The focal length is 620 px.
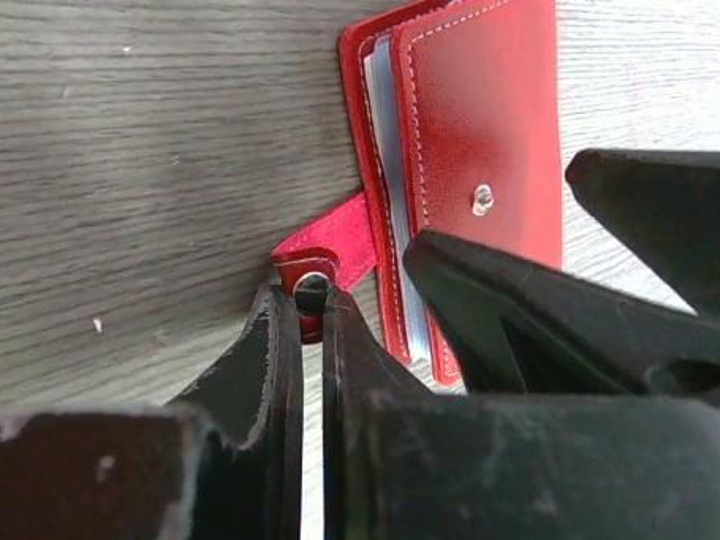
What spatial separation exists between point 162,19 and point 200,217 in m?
0.04

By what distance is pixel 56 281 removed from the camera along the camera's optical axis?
0.371ft

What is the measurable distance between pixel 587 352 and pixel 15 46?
0.10 m

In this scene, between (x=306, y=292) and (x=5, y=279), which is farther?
(x=306, y=292)

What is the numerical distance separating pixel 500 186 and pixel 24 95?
12.3 cm

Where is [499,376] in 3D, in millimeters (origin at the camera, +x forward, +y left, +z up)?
(136, -29, -22)

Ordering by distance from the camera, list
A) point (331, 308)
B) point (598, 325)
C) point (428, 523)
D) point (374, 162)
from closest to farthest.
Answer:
1. point (428, 523)
2. point (598, 325)
3. point (331, 308)
4. point (374, 162)

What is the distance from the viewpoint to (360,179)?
0.16 meters

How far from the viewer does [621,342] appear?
0.10 m

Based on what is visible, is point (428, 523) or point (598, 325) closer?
point (428, 523)

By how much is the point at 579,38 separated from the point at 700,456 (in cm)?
22.2

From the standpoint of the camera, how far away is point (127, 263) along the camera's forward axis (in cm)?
12.3

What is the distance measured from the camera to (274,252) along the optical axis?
0.476 feet

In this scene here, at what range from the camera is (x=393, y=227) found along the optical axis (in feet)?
0.54

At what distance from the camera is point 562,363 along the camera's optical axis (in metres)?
0.11

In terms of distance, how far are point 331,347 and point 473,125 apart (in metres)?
0.08

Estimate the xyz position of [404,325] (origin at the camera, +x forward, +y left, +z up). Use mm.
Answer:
(179, -12, -16)

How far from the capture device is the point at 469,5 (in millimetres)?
149

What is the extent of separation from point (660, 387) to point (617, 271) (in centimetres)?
24.2

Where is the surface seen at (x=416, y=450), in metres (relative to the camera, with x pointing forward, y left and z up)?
(0.034, -0.003, -0.010)

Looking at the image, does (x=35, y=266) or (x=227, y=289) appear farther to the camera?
(x=227, y=289)

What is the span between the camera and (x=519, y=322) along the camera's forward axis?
0.386 ft

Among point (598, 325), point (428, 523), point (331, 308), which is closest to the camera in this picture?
point (428, 523)
